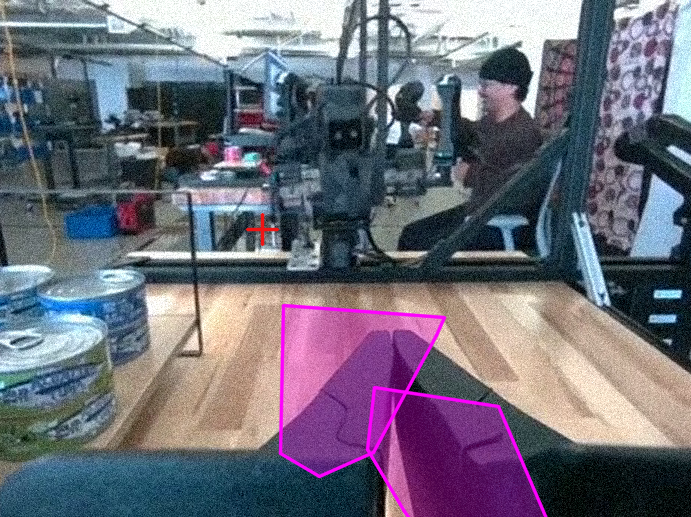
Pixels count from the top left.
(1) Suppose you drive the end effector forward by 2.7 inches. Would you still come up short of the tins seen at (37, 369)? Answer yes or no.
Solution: Yes.
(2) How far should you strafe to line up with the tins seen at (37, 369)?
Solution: 7.8 inches to the left.
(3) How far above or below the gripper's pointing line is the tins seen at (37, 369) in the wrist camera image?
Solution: 3.8 inches down.
